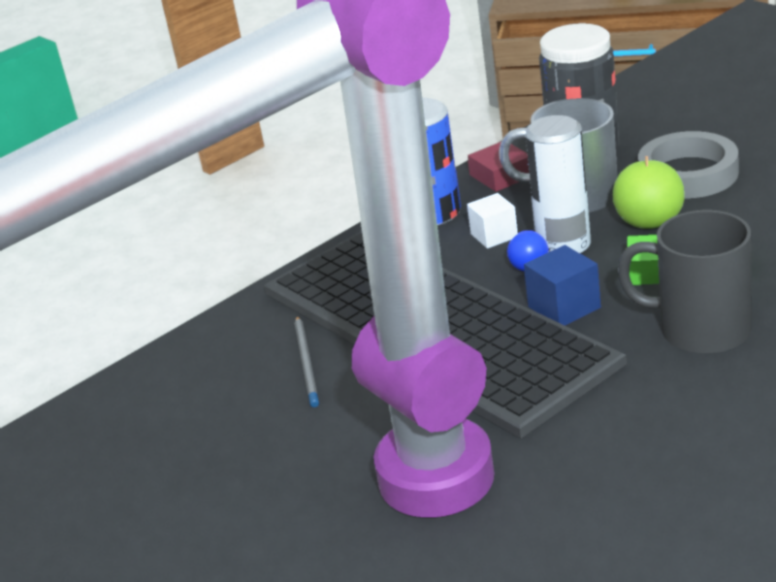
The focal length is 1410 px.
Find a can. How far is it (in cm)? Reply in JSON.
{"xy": [559, 181], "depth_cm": 132.8}
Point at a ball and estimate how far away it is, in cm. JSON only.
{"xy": [526, 248], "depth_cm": 134.3}
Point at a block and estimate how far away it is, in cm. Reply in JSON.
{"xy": [492, 220], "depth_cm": 140.4}
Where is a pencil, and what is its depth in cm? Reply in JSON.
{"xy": [307, 363], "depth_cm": 127.9}
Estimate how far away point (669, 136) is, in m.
1.509
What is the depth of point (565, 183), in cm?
133.0
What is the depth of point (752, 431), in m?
1.123
